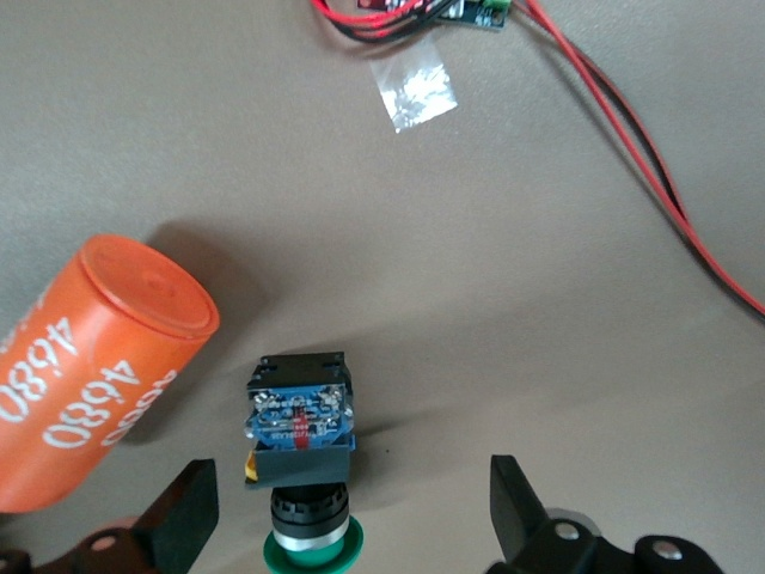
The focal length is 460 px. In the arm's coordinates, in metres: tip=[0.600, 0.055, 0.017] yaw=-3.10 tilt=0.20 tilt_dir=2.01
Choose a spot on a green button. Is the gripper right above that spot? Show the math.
Green button: pixel (301, 460)
Where the gripper would land: (355, 426)
Error right in the picture ≈ -0.020 m
Error up in the picture ≈ 0.005 m (as if seen from straight overhead; perspective puts the point's pixel below the landing spot)
Picture right, in the arm's axes = (cos(yaw), sin(yaw)) = (cos(-3.10), sin(-3.10)) = (-0.999, -0.042)
Picture up, in the arm's axes = (-sin(yaw), cos(yaw)) = (0.042, -0.999)
Move = error right · picture right + error up · picture up = -0.020 · (-0.999, -0.042) + 0.005 · (0.042, -0.999) = (0.020, -0.004) m
Target = tip + move = (0.600, 0.055) + (0.020, -0.004) = (0.620, 0.051) m
Length of the move = √(0.020² + (-0.004)²) = 0.02040 m
Lined up (within 0.02 m)? 0.02040 ≥ 0.02, so no
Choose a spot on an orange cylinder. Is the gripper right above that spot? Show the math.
Orange cylinder: pixel (90, 371)
Where the gripper would land: (355, 426)
Error right in the picture ≈ -0.073 m
Error up in the picture ≈ 0.050 m
Picture right, in the arm's axes = (cos(yaw), sin(yaw)) = (cos(-3.10), sin(-3.10)) = (-0.999, -0.042)
Picture up, in the arm's axes = (-sin(yaw), cos(yaw)) = (0.042, -0.999)
Move = error right · picture right + error up · picture up = -0.073 · (-0.999, -0.042) + 0.050 · (0.042, -0.999) = (0.075, -0.047) m
Target = tip + move = (0.600, 0.055) + (0.075, -0.047) = (0.675, 0.008) m
Length of the move = √(0.075² + (-0.047)²) = 0.089 m
Lined up (within 0.02 m)? 0.089 ≥ 0.02, so no
